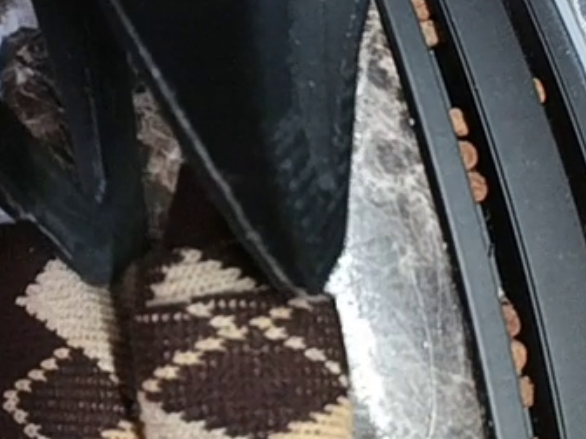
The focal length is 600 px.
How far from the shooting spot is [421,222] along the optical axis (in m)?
0.134

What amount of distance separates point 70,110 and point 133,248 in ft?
0.092

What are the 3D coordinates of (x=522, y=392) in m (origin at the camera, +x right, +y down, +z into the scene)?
(0.055, 0.041, 0.132)

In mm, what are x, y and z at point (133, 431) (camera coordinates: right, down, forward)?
(-26, 35, 94)

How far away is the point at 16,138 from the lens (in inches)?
3.47

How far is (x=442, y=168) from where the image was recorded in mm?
139

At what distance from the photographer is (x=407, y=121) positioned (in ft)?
0.462

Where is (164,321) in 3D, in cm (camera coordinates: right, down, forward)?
(-2.0, 1.6, 8.9)

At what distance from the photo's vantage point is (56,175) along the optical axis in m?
0.096

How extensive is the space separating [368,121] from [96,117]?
0.065m

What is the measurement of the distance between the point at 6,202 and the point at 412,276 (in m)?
0.084

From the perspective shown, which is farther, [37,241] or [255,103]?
[37,241]

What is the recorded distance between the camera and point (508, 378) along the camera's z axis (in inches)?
4.98

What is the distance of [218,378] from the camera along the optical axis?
85 millimetres

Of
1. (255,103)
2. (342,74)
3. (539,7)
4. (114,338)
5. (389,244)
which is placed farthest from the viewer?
(539,7)

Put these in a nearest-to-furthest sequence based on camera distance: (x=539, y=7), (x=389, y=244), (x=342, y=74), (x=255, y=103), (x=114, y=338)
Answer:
(x=255, y=103), (x=342, y=74), (x=114, y=338), (x=389, y=244), (x=539, y=7)

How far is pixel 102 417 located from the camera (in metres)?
0.094

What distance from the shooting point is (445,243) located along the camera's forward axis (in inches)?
5.24

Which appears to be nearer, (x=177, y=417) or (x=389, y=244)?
(x=177, y=417)

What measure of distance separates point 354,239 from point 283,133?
6.8 cm

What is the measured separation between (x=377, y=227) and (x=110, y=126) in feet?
0.201

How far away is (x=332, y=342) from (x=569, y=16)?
0.127 m
